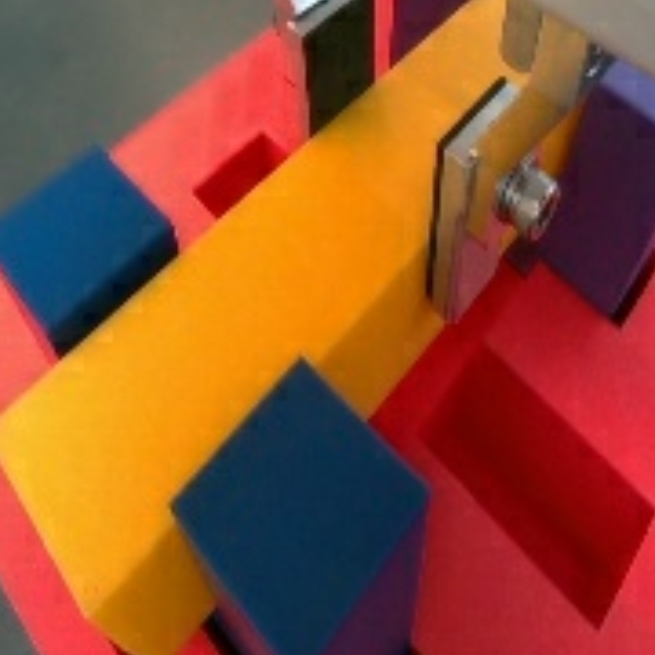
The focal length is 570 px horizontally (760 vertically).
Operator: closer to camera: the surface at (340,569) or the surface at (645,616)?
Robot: The surface at (340,569)
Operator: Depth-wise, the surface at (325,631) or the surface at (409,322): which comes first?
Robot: The surface at (325,631)
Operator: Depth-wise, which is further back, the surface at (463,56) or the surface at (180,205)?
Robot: The surface at (180,205)
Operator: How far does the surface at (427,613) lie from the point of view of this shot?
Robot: 5.6 inches
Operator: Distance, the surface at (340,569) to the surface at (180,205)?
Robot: 5.4 inches
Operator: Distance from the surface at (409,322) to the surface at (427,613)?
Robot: 2.2 inches
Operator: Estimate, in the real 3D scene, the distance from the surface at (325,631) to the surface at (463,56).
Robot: 4.7 inches
